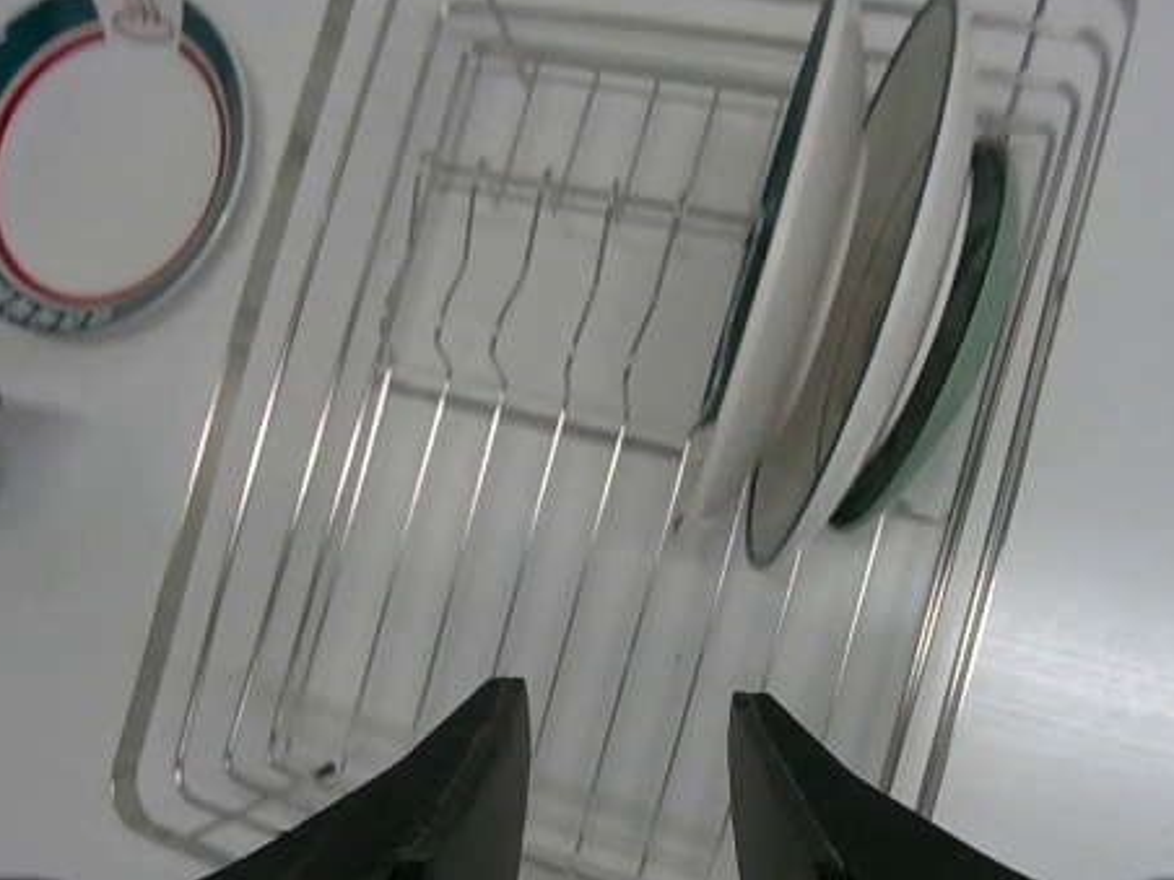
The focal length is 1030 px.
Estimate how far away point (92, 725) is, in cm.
53.7
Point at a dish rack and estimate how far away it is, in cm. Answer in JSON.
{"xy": [183, 585], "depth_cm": 52.9}
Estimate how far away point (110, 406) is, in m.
0.551
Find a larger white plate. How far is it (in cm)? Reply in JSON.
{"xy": [879, 292], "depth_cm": 27.8}
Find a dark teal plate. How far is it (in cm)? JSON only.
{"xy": [964, 317], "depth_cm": 30.7}
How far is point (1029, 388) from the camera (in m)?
0.416
